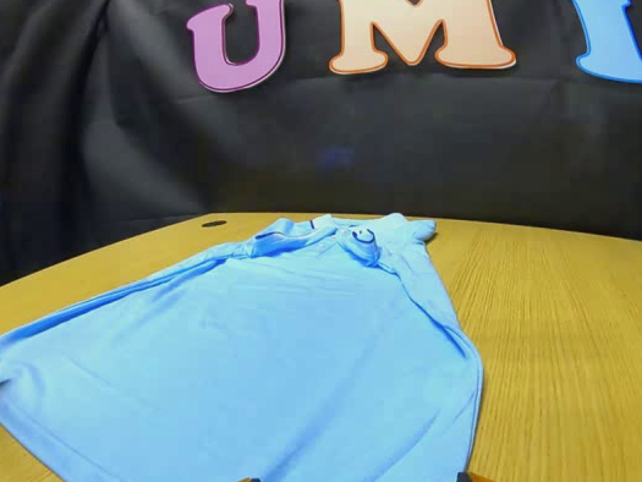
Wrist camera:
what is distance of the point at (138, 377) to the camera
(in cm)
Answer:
Looks like 23.5 cm.
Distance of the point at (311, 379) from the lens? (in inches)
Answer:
Approximately 8.8 in.
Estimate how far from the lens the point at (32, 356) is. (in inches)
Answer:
10.4 in or so.
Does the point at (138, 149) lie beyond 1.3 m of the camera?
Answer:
No.
